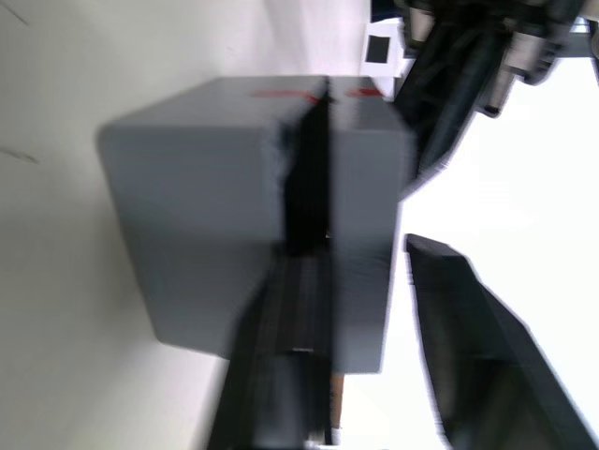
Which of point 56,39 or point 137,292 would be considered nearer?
point 56,39

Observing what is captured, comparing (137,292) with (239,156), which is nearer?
(239,156)

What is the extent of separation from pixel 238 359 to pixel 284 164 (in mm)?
43

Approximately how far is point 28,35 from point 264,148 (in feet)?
0.15

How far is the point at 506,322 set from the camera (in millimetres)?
65

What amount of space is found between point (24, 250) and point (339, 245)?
64 mm

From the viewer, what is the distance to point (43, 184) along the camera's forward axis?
7.2 centimetres

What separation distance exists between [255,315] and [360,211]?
0.03m

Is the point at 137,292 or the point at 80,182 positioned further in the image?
the point at 137,292

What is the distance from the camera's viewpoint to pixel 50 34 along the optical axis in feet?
0.23

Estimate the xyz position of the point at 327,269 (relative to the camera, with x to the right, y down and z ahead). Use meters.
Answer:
(0.006, 0.010, 0.080)

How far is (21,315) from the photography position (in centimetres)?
7.1

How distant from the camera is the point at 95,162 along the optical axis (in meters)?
0.08

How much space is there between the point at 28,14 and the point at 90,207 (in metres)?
0.04

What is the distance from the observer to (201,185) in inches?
3.23

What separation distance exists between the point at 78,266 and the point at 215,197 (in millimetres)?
35

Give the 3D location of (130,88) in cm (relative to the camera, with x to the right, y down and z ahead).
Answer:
(-4.3, -3.4, 9.2)

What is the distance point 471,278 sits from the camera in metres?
0.07

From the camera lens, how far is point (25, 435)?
75 mm

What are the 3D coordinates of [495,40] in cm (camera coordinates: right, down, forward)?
(6.1, -5.7, 11.3)

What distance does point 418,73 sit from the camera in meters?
0.12
